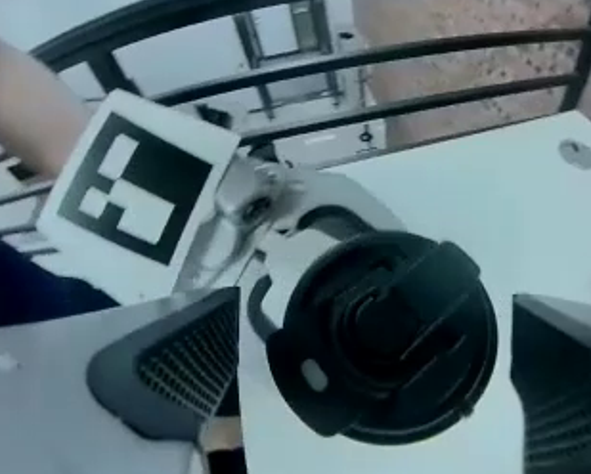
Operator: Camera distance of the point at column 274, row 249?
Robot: approximately 16.8 centimeters
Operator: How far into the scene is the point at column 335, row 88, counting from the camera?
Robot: approximately 423.7 centimeters
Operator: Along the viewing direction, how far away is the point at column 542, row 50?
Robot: approximately 78.5 centimeters
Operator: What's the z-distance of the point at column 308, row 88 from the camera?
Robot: approximately 425.6 centimeters
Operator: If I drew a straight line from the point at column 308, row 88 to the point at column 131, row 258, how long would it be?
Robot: approximately 476.5 centimeters
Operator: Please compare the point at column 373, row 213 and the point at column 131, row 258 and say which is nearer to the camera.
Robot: the point at column 131, row 258
